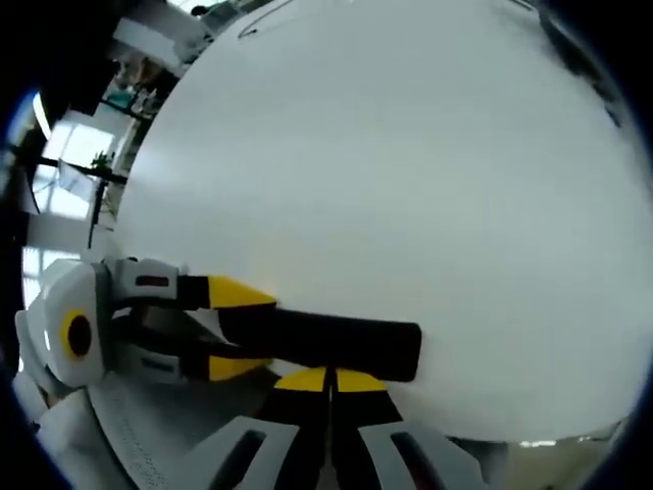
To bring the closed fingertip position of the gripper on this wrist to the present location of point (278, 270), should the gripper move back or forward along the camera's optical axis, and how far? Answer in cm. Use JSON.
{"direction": "forward", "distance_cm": 3.4}

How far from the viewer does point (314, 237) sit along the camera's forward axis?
154 millimetres

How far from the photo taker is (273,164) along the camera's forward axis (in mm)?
176

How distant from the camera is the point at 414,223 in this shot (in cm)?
12.8

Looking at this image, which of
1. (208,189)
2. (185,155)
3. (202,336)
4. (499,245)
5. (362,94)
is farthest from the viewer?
(185,155)

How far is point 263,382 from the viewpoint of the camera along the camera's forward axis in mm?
151

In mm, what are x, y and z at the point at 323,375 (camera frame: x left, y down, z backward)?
(2, 53, -92)

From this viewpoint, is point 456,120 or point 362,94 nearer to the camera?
point 456,120

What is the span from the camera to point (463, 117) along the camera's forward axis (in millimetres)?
115

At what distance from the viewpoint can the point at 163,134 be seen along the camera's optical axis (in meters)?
0.34

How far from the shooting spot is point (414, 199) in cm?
12.9

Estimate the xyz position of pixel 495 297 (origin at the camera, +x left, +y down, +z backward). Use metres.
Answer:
(-0.103, 0.021, -0.103)

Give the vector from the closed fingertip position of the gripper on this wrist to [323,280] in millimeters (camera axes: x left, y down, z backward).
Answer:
(14, -43, -20)

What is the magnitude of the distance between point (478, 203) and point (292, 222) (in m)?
0.13

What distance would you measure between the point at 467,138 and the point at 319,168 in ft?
0.39

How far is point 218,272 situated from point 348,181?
0.467ft

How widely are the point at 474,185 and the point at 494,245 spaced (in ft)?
0.14

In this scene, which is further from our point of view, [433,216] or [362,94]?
[362,94]

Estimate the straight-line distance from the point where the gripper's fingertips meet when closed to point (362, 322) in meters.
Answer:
0.02

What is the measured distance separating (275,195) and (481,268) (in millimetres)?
162

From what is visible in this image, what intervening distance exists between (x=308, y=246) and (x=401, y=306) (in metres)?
0.08

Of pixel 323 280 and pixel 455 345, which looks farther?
pixel 323 280

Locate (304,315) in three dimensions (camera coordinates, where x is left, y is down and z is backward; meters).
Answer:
(0.015, 0.033, -0.133)

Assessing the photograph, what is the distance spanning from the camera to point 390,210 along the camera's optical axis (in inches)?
5.29

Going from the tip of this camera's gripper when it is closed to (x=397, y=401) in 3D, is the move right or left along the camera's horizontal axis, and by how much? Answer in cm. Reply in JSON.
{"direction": "right", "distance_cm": 3.5}

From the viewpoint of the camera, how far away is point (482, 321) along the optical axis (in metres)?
0.10

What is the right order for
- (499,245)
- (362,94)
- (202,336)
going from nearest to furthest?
(499,245) < (362,94) < (202,336)
